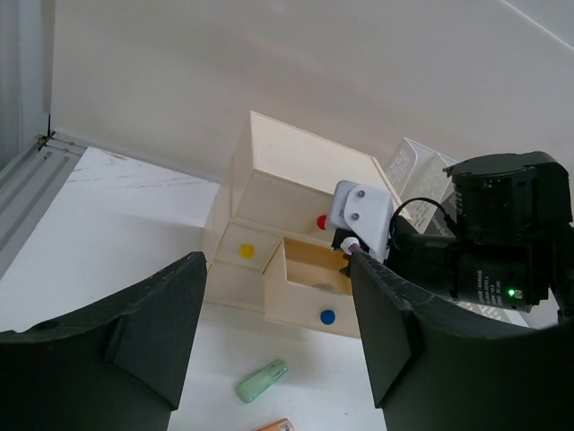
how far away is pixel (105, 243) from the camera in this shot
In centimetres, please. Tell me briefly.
In camera coordinates, pixel (105, 243) has a depth of 52.5 cm.
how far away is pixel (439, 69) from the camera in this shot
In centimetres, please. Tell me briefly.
In camera coordinates, pixel (439, 69) has a depth of 70.1 cm.
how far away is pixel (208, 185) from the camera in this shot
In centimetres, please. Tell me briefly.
In camera coordinates, pixel (208, 185) has a depth of 75.6 cm.
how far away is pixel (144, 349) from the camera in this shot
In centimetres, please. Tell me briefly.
In camera coordinates, pixel (144, 349) has a depth of 8.9 cm.
